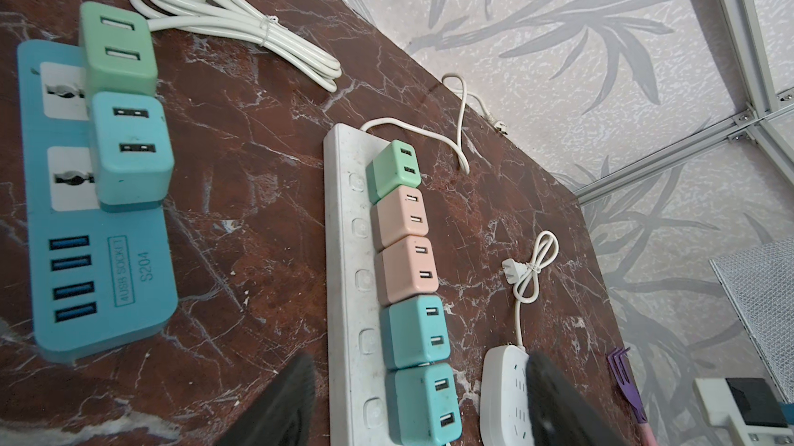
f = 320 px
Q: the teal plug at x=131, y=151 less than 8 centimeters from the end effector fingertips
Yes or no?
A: no
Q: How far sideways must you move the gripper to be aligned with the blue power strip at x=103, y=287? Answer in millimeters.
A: left by 152 millimeters
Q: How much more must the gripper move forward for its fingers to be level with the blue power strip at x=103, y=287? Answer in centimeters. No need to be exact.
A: approx. 6 centimeters
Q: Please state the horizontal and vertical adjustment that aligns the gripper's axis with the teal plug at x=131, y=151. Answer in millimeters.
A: left by 133 millimeters and up by 38 millimeters
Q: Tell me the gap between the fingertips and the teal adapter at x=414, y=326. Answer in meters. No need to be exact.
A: approx. 0.13 meters
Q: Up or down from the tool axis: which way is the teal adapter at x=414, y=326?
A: down
